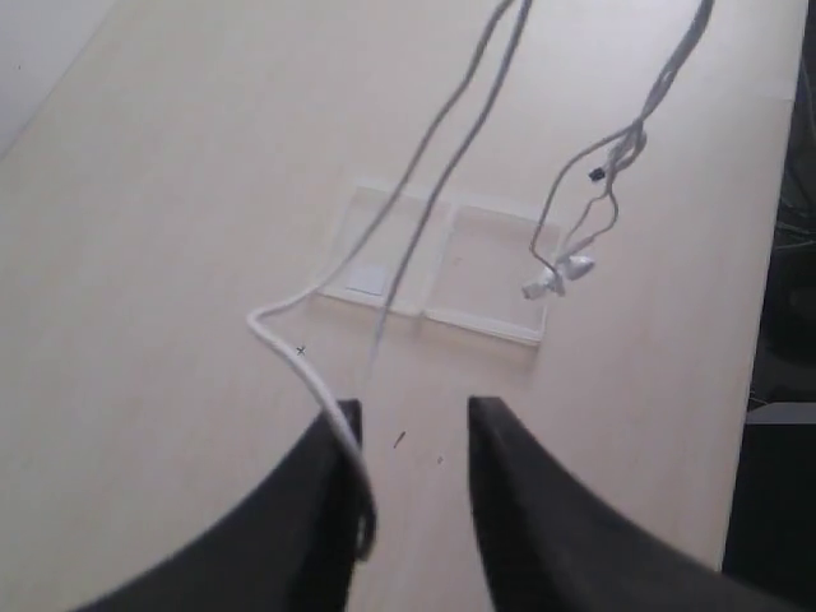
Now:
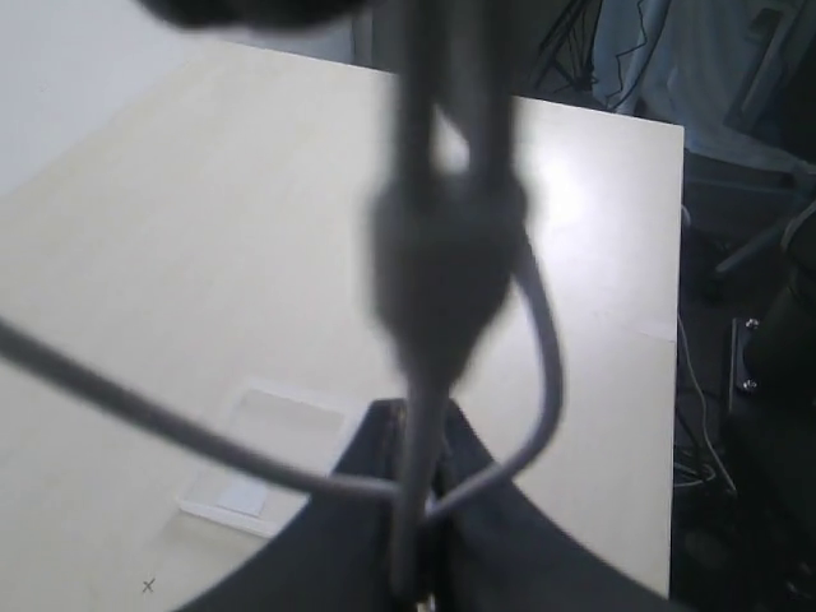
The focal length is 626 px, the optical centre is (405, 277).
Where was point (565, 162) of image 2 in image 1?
out of view
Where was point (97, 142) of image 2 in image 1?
out of view
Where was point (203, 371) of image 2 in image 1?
[315, 173]
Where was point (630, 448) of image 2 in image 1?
[733, 215]
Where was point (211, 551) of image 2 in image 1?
[346, 323]
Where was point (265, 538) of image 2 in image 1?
[390, 312]
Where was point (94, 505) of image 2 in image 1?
[247, 292]
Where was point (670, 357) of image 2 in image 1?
[785, 119]
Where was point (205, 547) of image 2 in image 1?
[342, 320]
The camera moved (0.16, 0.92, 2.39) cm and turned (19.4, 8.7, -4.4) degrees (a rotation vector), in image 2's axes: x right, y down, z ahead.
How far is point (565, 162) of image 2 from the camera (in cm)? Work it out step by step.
Same point in image 1: out of view, so can't triangulate
Depth ≈ 77.2 cm
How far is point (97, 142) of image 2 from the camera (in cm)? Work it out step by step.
Same point in image 1: out of view, so can't triangulate
Depth ≈ 78.5 cm
